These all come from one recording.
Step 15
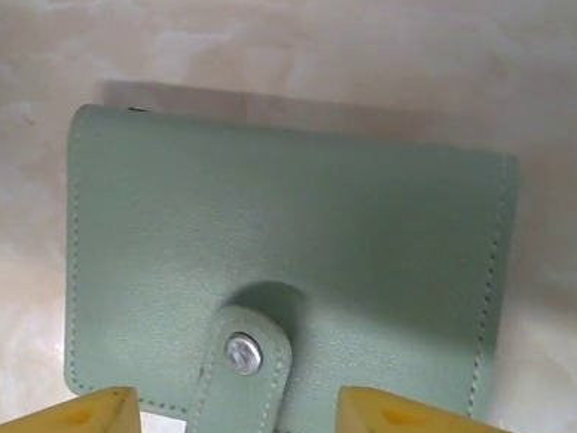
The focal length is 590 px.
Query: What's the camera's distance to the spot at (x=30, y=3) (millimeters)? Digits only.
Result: 159
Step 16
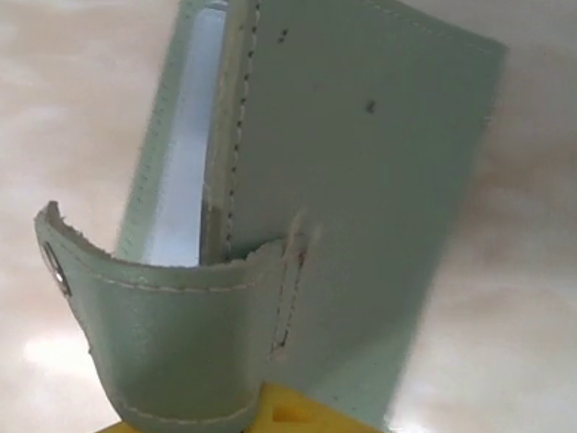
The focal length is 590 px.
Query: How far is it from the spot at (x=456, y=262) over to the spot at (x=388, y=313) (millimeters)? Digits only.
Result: 23
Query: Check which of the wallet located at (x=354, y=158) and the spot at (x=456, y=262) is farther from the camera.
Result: spot at (x=456, y=262)
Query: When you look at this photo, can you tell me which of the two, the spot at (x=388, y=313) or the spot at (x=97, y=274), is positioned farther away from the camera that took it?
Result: spot at (x=388, y=313)
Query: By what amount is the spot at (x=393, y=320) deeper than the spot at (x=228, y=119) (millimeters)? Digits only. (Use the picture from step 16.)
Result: 64
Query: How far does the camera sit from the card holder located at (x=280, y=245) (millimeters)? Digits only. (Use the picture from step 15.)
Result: 134
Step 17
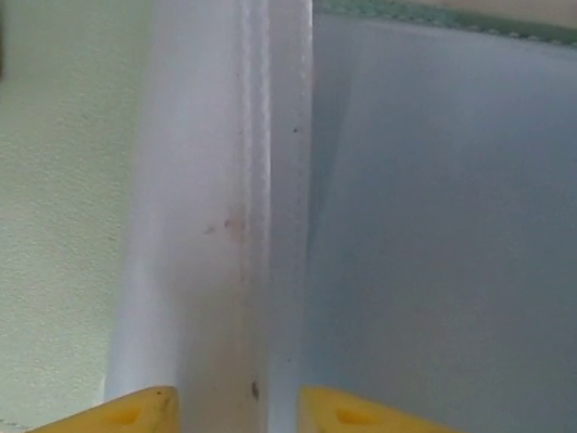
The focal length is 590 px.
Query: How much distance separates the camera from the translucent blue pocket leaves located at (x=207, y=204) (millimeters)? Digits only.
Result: 102
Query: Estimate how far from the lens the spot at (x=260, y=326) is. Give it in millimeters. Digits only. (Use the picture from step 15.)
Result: 132
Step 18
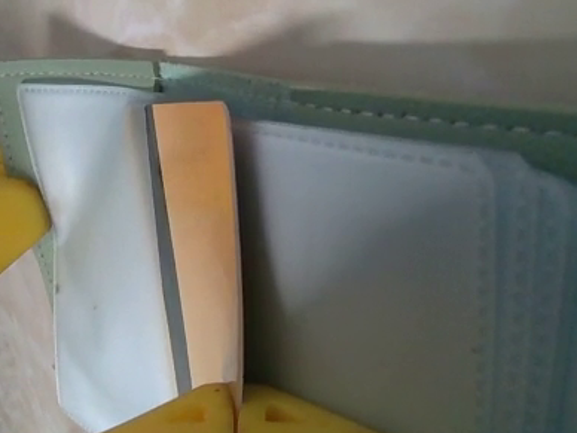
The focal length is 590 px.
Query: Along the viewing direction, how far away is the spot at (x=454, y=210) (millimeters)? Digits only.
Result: 67
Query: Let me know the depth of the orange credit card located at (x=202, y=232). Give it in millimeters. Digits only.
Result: 100
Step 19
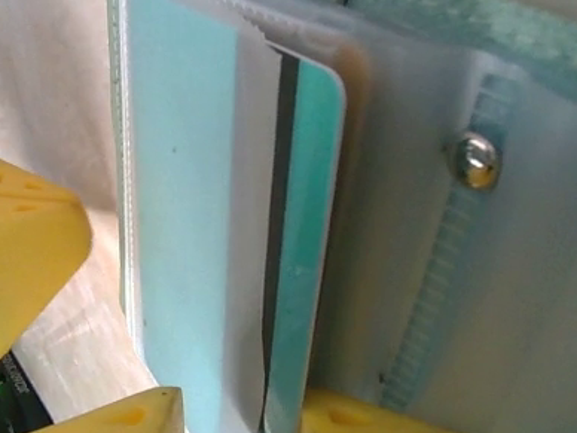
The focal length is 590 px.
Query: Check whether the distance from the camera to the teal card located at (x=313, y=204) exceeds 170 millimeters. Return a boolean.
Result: False
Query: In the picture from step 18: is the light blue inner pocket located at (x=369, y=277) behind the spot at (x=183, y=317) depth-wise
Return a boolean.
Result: False
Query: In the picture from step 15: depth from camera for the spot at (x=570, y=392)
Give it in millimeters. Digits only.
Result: 139
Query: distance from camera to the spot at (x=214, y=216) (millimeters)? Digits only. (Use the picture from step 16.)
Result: 77
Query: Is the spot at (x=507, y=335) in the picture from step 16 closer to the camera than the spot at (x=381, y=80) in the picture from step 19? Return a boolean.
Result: False
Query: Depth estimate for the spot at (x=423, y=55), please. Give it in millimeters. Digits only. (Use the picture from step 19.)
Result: 66
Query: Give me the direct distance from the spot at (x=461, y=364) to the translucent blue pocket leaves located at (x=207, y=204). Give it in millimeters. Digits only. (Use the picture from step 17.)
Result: 55
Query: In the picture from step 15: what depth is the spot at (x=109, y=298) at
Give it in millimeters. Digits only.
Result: 147
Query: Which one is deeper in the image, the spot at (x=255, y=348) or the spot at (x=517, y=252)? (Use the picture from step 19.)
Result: spot at (x=255, y=348)
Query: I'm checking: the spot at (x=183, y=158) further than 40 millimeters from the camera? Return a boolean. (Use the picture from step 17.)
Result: True
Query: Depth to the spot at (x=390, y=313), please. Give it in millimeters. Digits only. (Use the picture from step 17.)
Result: 112
